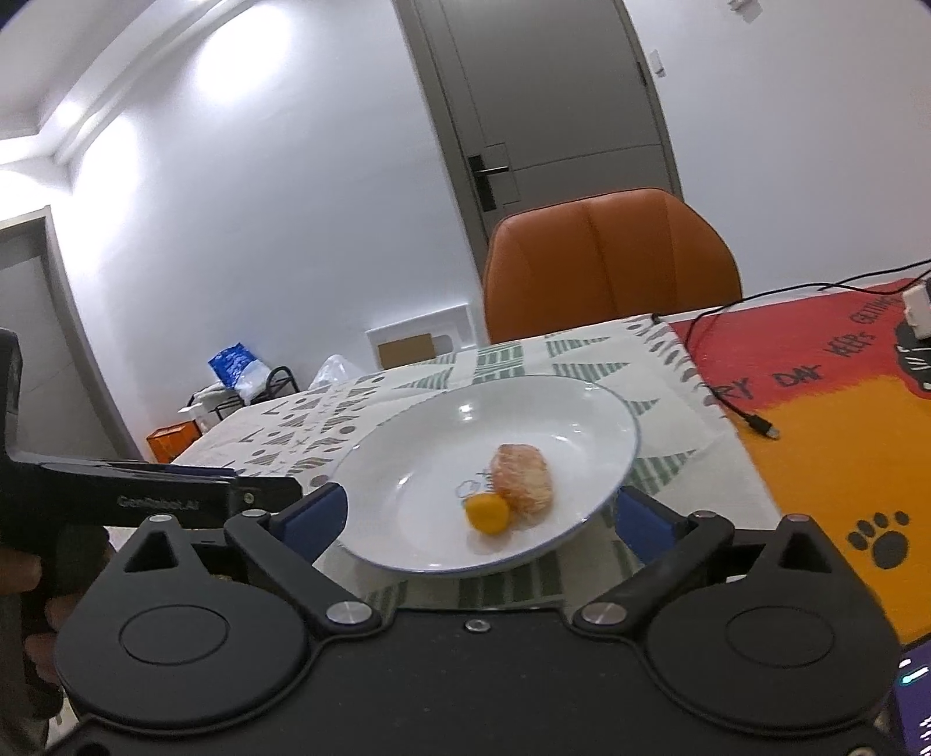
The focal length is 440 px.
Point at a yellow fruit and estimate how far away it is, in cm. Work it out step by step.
Position in the image: (487, 513)
Edges: (467, 520), (510, 507)
Size in the image = √((510 - 467)² + (520 - 507)²) = 45 px
True size ≈ 2.6 cm
Distance = focal length · true size / size in the image = 440 · 2.6 / 45 = 25.4 cm
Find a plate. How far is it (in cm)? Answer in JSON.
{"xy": [419, 454], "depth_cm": 33.3}
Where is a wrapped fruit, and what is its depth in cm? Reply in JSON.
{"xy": [522, 477], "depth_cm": 25.8}
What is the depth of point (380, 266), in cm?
173.9
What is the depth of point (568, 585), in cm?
19.9
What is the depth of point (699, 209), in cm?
136.3
